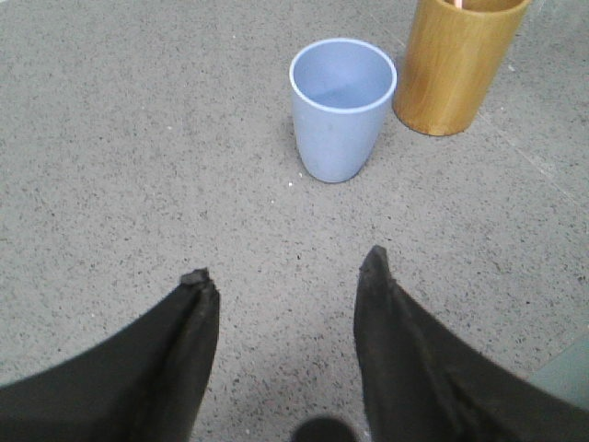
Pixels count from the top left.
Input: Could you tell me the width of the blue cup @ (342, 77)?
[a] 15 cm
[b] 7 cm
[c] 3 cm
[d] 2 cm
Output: b
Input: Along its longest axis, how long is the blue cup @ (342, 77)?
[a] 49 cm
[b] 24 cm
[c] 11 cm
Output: c
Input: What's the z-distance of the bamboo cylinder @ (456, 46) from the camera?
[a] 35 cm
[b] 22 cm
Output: a
